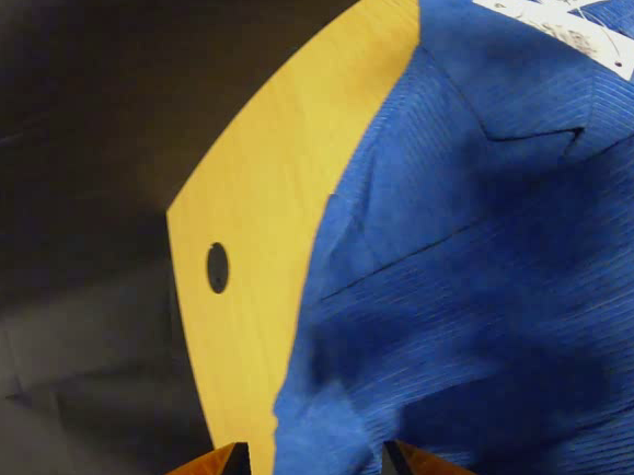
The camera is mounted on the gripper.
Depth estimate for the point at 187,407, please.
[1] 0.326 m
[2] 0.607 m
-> [2] 0.607 m
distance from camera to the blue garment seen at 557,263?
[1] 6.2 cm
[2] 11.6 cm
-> [2] 11.6 cm
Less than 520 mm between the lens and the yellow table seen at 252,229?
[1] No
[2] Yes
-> [2] Yes
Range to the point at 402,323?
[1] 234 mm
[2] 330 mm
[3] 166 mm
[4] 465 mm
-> [3] 166 mm
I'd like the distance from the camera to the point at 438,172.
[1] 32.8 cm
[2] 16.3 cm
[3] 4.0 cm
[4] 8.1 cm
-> [2] 16.3 cm
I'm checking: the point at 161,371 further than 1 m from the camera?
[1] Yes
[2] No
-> [2] No
